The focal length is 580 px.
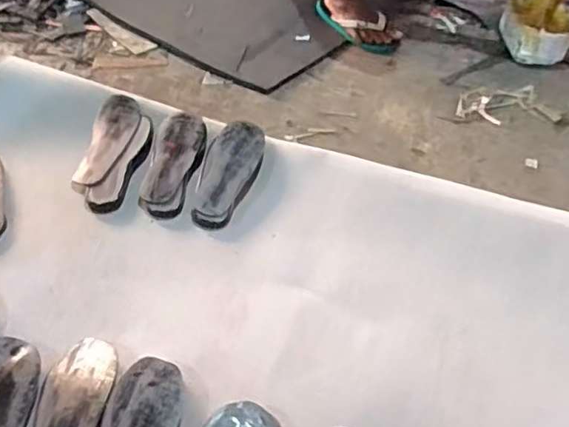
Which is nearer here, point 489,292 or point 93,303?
point 93,303

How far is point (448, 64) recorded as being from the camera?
149.9cm

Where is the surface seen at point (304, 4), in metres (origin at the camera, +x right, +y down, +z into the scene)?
(0.046, -0.566, 1.550)

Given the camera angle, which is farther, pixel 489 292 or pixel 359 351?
pixel 489 292

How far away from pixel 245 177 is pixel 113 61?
553 millimetres

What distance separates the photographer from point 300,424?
2.553ft

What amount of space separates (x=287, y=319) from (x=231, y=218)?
21.9 cm

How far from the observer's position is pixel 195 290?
94.2cm

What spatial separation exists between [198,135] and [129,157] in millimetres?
150

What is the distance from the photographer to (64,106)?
1181 millimetres

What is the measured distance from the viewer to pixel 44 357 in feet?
2.674

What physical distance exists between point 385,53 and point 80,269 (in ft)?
3.165

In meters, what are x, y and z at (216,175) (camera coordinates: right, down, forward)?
(-0.134, -0.074, 1.087)

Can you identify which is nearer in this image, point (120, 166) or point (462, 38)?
point (120, 166)

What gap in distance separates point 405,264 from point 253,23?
0.774m

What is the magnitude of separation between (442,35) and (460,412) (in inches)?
40.83

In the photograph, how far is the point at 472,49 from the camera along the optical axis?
60.83 inches

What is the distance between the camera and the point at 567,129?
4.386 feet

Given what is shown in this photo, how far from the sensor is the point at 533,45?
4.766 ft

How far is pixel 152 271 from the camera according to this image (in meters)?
0.965

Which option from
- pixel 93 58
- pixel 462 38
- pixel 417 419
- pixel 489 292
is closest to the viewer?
pixel 417 419

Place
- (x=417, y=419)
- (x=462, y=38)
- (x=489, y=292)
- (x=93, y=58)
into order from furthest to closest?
(x=462, y=38)
(x=93, y=58)
(x=489, y=292)
(x=417, y=419)

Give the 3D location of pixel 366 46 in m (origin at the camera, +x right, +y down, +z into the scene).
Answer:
(0.198, -0.429, 1.510)
